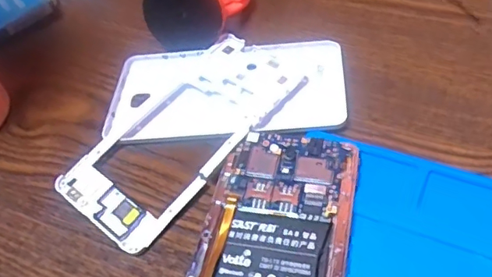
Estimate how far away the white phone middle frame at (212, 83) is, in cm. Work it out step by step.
Edges: (97, 227), (272, 56)
Physical span ≈ 14.3 cm
Span in pixels = √((272 - 97)² + (227 - 56)²) = 245 px
Focal length ≈ 510 px
Distance from the camera = focal length × physical span / span in pixels = 510 × 14.3 / 245 = 29.8 cm
